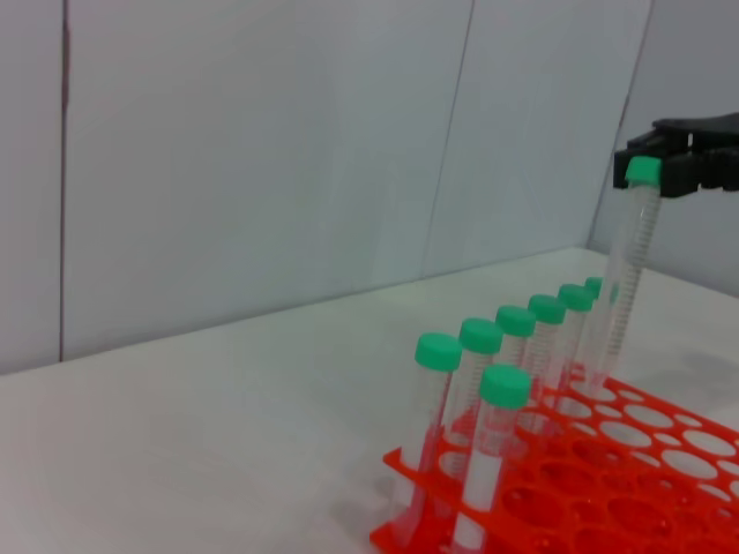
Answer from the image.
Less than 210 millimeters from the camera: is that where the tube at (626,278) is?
no
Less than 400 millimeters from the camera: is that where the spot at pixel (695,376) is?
no
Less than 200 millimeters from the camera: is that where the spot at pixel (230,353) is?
no
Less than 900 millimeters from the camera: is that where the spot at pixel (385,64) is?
yes
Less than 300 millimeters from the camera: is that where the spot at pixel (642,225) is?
no
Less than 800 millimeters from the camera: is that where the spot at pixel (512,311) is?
yes
